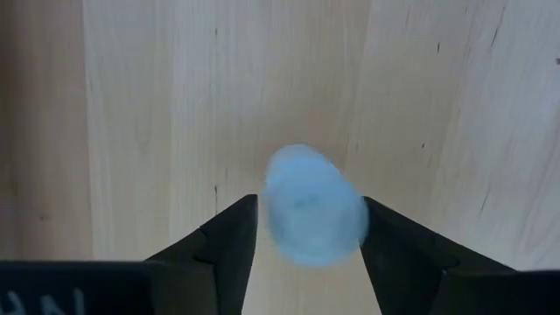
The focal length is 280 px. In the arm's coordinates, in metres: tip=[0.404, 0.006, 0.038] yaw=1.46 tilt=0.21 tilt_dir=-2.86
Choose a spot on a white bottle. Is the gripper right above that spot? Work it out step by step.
White bottle: at (314, 207)
Spot straight below the gripper: (308, 209)
Error right in the image ≈ 0.002 m
Error up in the image ≈ 0.003 m
Image right, in the arm's axes = (cos(yaw), sin(yaw)) = (cos(1.46), sin(1.46)) = (0.111, 0.994)
Image up, in the arm's axes = (-sin(yaw), cos(yaw)) = (-0.994, 0.111)
Move = error right × image right + error up × image up = 0.002 × (0.111, 0.994) + 0.003 × (-0.994, 0.111) = (-0.003, 0.002) m
New position = tip + move = (0.404, 0.006) + (-0.003, 0.002) = (0.401, 0.008) m
Length of the move = √((-0.003)² + 0.002²) = 0.004 m
Lined up (within 0.02 m)? 0.004 < 0.02, so yes
